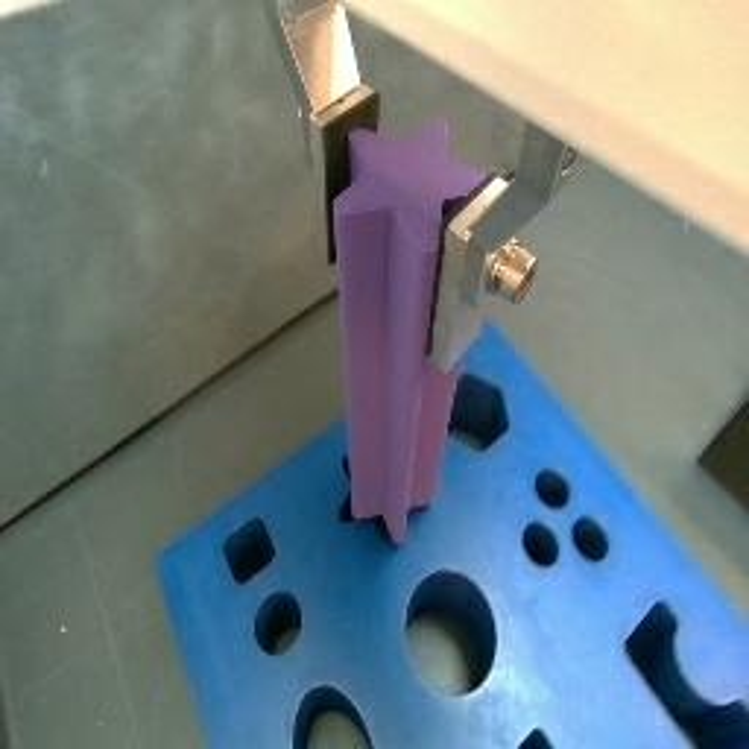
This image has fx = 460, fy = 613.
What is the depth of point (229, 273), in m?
0.343
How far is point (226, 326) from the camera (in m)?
0.345
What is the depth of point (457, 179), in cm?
12.7
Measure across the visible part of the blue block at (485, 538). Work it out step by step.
Actual size ≈ 25.6 cm
Opposite edges: (179, 538), (674, 538)
Size in the image = 674 - 179 = 495 px
